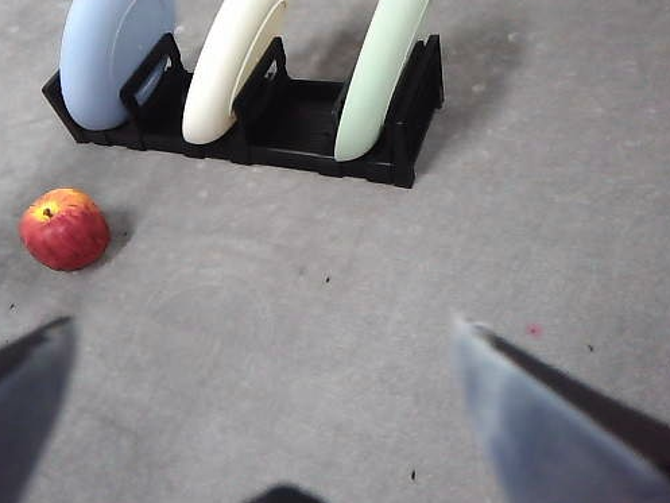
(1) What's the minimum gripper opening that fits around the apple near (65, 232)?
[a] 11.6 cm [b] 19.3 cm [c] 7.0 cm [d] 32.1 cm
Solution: [c] 7.0 cm
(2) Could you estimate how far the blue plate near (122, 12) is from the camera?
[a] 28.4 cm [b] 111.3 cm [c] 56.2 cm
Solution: [c] 56.2 cm
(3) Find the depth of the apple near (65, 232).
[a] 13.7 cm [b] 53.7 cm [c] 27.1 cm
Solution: [b] 53.7 cm
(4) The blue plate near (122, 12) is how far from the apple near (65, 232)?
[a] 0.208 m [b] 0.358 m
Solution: [a] 0.208 m
